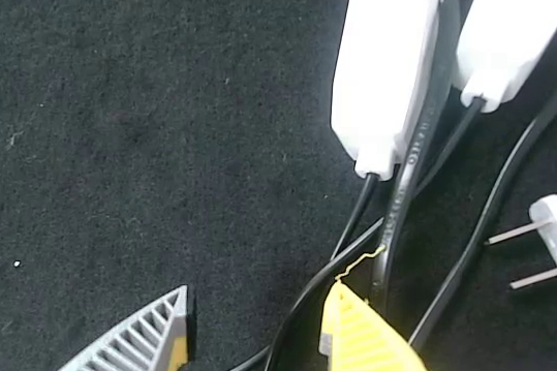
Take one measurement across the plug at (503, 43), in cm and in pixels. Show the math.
Actual size ≈ 2.0 cm
Edges: (463, 28), (540, 58)
Apparent size = √((540 - 463)² + (58 - 28)²) = 83 px
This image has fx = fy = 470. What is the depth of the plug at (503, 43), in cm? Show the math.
Depth = focal length × actual size / apparent size = 470 × 2.0 / 83 = 11.3 cm
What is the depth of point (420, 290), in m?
0.14
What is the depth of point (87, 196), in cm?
17.7
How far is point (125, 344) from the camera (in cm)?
10.2
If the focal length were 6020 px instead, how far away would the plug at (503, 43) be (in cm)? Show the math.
Depth = focal length × actual size / apparent size = 6020 × 2.0 / 83 = 145.1 cm
